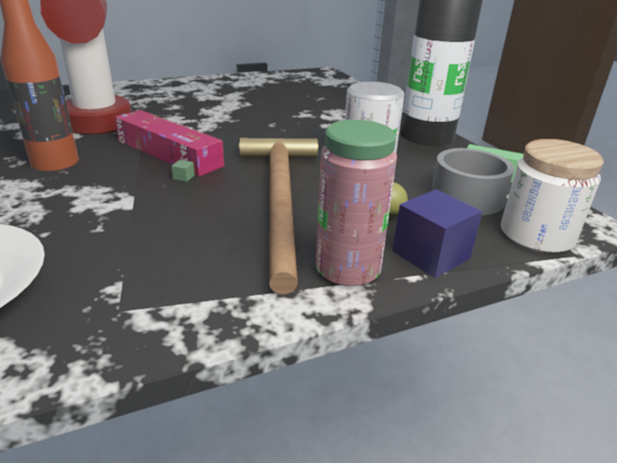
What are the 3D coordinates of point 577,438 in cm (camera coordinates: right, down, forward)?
(62.3, 48.1, 113.4)

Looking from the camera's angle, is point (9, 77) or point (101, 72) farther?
point (101, 72)

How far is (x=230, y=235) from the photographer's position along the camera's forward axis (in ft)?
1.732

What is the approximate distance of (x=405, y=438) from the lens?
1.120m

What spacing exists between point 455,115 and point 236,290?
1.586ft

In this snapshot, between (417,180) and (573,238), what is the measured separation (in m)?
0.212

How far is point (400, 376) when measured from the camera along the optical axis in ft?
4.180

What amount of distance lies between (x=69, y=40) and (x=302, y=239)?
46.2 cm

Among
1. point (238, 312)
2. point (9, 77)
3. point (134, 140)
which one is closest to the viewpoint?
point (238, 312)

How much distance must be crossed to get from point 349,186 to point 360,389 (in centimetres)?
94.7

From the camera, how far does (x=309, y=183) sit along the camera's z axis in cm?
64.0

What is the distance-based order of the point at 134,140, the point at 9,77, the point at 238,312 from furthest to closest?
1. the point at 134,140
2. the point at 9,77
3. the point at 238,312

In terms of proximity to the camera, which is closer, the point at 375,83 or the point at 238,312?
the point at 238,312

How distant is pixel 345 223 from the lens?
1.373 feet

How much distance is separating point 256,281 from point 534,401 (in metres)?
1.047

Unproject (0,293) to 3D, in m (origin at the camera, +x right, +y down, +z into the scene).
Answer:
(-0.267, 0.053, 0.425)

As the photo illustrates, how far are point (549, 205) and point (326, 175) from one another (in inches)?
9.43

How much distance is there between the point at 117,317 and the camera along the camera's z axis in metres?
0.413

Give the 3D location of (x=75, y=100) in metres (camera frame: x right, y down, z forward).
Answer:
(-0.360, -0.202, 0.756)

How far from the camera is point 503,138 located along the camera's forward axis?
2.613 metres

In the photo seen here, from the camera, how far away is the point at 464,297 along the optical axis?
463mm

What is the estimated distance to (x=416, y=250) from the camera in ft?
1.583
